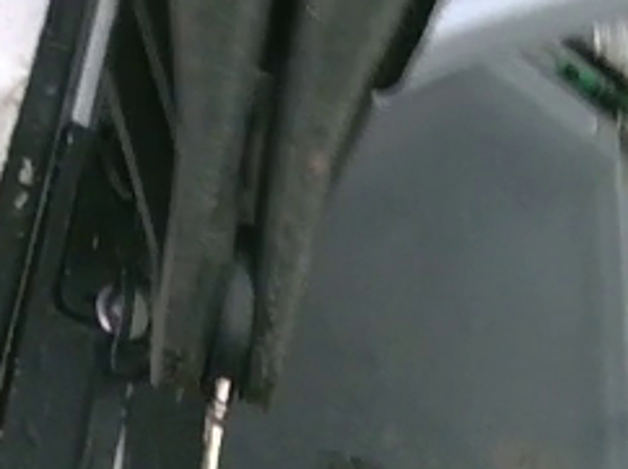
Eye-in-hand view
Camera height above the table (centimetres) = 41.1
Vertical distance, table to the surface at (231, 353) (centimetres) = 29.3
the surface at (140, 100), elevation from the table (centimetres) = 27.0
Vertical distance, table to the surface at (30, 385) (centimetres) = 0.0
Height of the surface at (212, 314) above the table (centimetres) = 29.4
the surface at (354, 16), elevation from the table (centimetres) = 32.5
